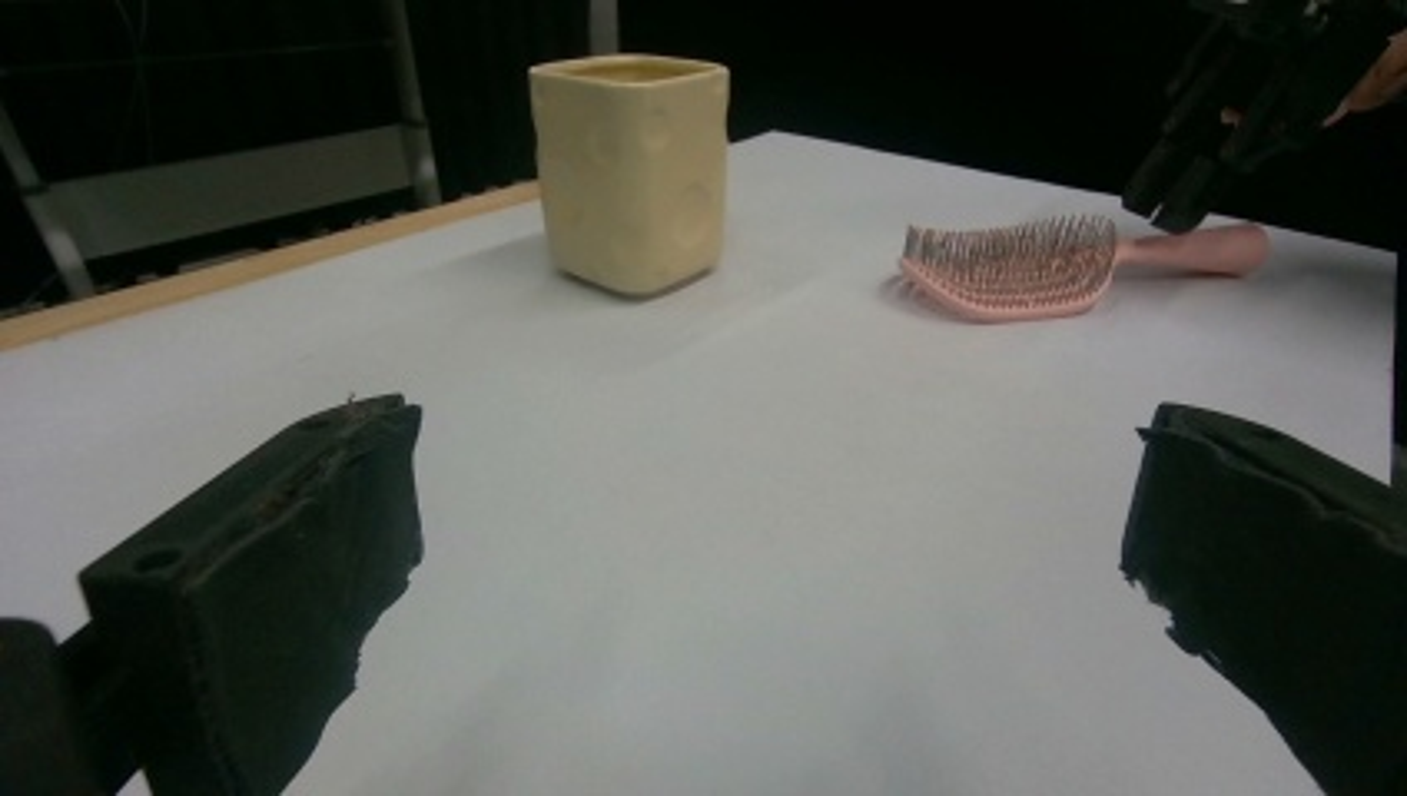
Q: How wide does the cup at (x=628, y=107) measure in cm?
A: 9.8 cm.
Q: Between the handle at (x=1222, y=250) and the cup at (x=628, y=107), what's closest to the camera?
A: The cup.
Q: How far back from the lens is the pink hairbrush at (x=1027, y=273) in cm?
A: 39.2 cm.
